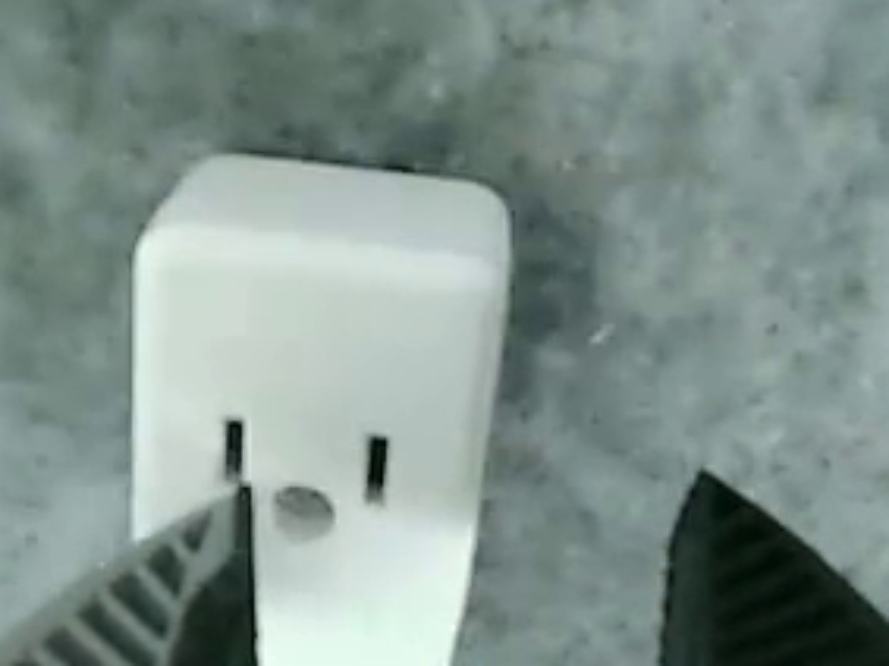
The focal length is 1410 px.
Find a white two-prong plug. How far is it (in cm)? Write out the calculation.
Position in the image: (321, 303)
Edges: (133, 448), (480, 486)
Apparent size = sqrt((480 - 133)**2 + (486 - 448)**2) = 349 px
Real size ~ 2.9 cm
Distance from the camera = focal length * real size / apparent size = 1410 * 2.9 / 349 = 11.7 cm
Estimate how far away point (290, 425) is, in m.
0.114
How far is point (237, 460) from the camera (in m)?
0.118
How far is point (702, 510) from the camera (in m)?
0.119
